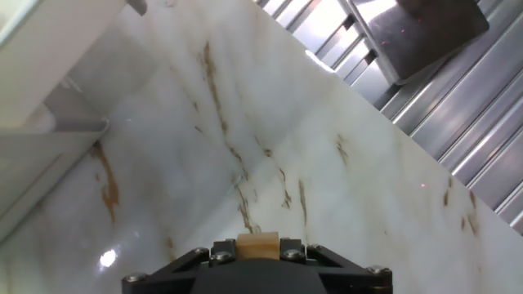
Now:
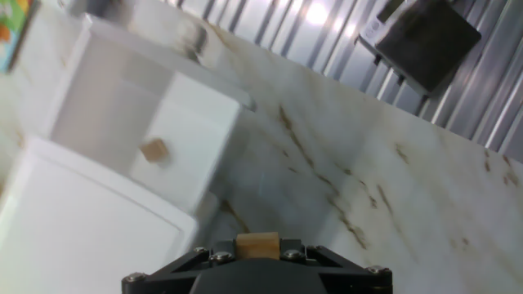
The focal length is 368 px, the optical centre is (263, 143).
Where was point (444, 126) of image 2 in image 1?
[408, 133]
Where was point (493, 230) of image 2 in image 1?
[427, 281]
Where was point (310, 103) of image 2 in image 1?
[247, 50]
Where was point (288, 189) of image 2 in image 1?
[187, 153]
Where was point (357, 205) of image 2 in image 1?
[267, 199]
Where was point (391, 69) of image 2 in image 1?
[363, 39]
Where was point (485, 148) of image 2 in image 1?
[450, 174]
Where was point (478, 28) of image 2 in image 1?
[489, 18]
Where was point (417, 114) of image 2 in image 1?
[380, 108]
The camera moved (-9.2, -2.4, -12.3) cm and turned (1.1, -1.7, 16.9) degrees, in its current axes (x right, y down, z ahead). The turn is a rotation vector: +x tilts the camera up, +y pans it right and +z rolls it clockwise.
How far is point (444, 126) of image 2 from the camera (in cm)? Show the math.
Same point in image 1: (408, 133)
Lens distortion: small
Without the rotation = (408, 133) rotated by (-1.1, 1.7, -16.9) degrees = (412, 96)
Shift in x = 412 - 444 = -32 px
Pixels from centre = 412 - 263 = 149 px
Depth = (focal length * move right - pixels from centre * move ahead) / shift = (368 * (-9.2) - 149 * (-12.3)) / (-32) = (-3385.6 - (-1832.7)) / (-32) = -1552.9 / (-32) = 48.5 cm
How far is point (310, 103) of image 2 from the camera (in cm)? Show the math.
Same point in image 1: (247, 50)
Lens distortion: small
Without the rotation = (247, 50) rotated by (-1.1, 1.7, -16.9) degrees = (233, 65)
Shift in x = 233 - 310 = -77 px
Pixels from centre = 233 - 263 = -30 px
Depth = (focal length * move right - pixels from centre * move ahead) / shift = (368 * (-9.2) - (-30) * (-12.3)) / (-77) = (-3385.6 - 369) / (-77) = -3754.6 / (-77) = 48.8 cm
